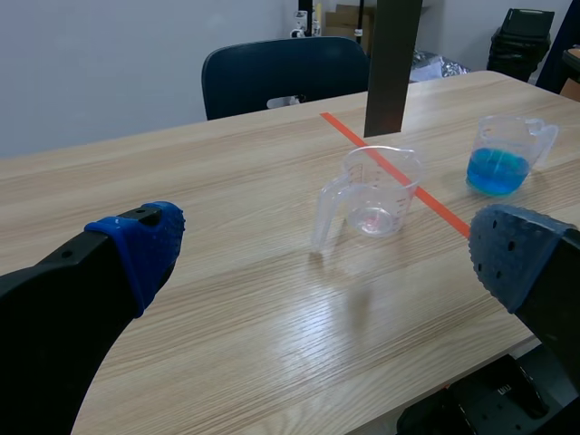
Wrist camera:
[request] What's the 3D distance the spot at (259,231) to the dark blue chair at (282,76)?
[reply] The spot at (259,231) and the dark blue chair at (282,76) are 0.515 metres apart.
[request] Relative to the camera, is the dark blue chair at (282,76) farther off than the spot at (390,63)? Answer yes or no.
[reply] Yes.
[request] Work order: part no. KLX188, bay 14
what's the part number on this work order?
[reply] The part number is KLX188.
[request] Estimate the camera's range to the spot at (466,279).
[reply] Measured from the camera, the spot at (466,279) is 0.391 metres away.
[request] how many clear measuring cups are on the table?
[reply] Two
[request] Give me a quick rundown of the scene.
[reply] A light wood-grain table has clear plastic jugs on it, one of them containing blue liquid, and a strip of red tape running across the surface. Dark arms with blue textured pads come in from the left and right edges. A dark chair sits against the far side of the table, with some clutter behind it.
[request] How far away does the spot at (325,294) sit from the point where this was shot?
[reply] The distance from the camera to the spot at (325,294) comes out to 0.373 metres.
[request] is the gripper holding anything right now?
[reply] No, nothing
